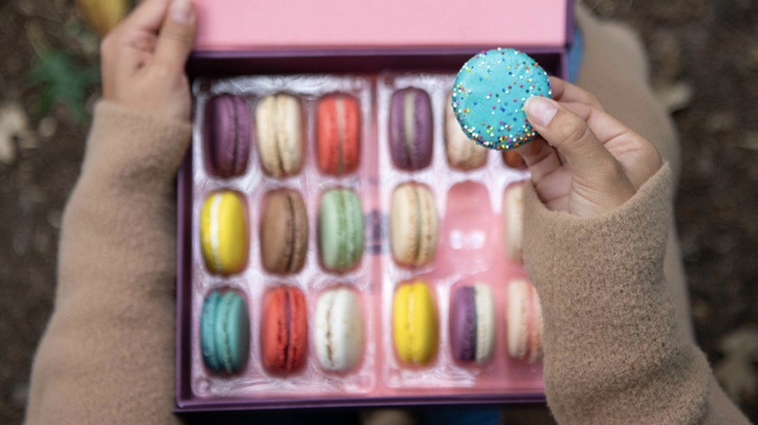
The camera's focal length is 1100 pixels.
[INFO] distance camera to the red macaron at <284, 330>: 570 millimeters
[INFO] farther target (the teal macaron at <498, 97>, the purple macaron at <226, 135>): the purple macaron
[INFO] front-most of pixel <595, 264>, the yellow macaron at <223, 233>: pixel <595, 264>
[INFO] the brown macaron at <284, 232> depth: 578 millimeters
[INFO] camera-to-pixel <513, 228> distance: 587 millimeters
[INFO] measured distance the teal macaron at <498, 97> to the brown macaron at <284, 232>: 145 millimeters
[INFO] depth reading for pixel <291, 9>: 572 millimeters
